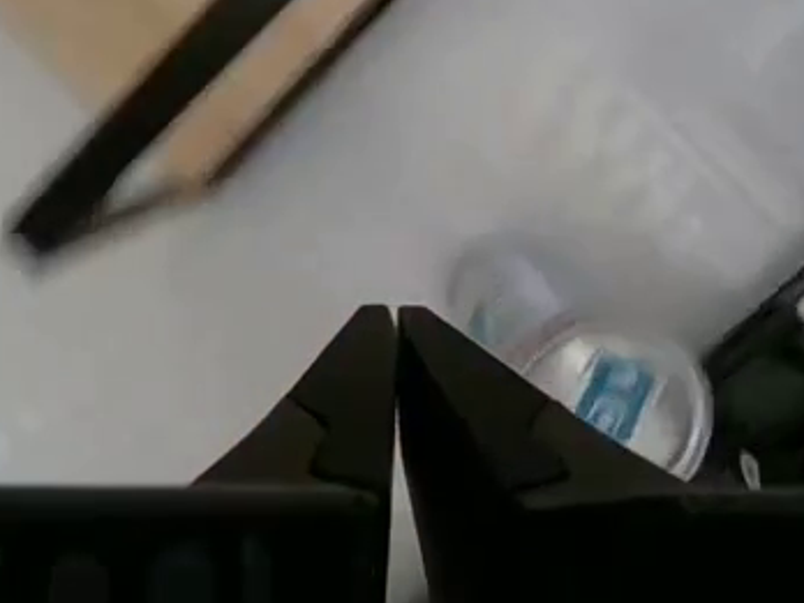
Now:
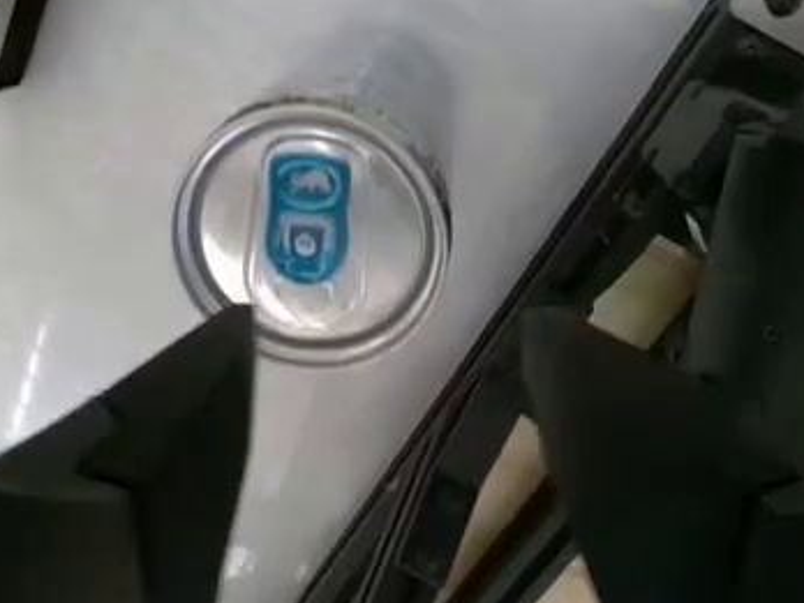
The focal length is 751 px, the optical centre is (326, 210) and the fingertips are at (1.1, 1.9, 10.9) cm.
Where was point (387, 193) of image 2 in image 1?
[668, 405]
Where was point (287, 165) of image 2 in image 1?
[609, 361]
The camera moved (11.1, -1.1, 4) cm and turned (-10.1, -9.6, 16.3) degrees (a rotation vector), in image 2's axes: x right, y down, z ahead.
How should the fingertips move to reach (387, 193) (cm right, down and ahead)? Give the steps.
Same point in image 1: (668, 405)
Lens distortion: small
Without the rotation = (668, 405) rotated by (10.1, 9.6, -16.3) degrees = (851, 153)
Shift in x = 851 − 387 = 464 px
Pixels from centre = 851 − 326 = 525 px
Depth = (focal length × move right − pixels from centre × move ahead) ÷ shift = (751 × 11.1 − 525 × 4) ÷ 464 = (8336.1 − 2100) ÷ 464 = 6236.1 ÷ 464 = 13.4 cm
Right of the camera = (x − centre x) × depth ÷ focal length = (387 − 326) × 13.4 ÷ 751 = 1.1 cm
Down from the camera = (y − centre y) × depth ÷ focal length = (193 − 210) × 13.4 ÷ 751 = -0.3 cm
Offset = (right, down, depth) − fingertips = (1.1, -0.3, 13.4) − (1.1, 1.9, 10.9) = (0.0, -2.2, 2.5) cm
Between the fingers? no
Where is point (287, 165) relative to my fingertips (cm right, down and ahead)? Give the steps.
Same point in image 1: (609, 361)
Lens distortion: small
Without the rotation = (609, 361) rotated by (10.1, 9.6, -16.3) degrees = (774, 125)
Shift in x = 774 − 287 = 487 px
Pixels from centre = 774 − 326 = 448 px
Depth = (focal length × move right − pixels from centre × move ahead) ÷ shift = (751 × 11.1 − 448 × 4) ÷ 487 = (8336.1 − 1792) ÷ 487 = 6544.1 ÷ 487 = 13.4 cm
Right of the camera = (x − centre x) × depth ÷ focal length = (287 − 326) × 13.4 ÷ 751 = -0.7 cm
Down from the camera = (y − centre y) × depth ÷ focal length = (165 − 210) × 13.4 ÷ 751 = -0.8 cm
Offset = (right, down, depth) − fingertips = (-0.7, -0.8, 13.4) − (1.1, 1.9, 10.9) = (-1.8, -2.7, 2.5) cm
Between the fingers? no
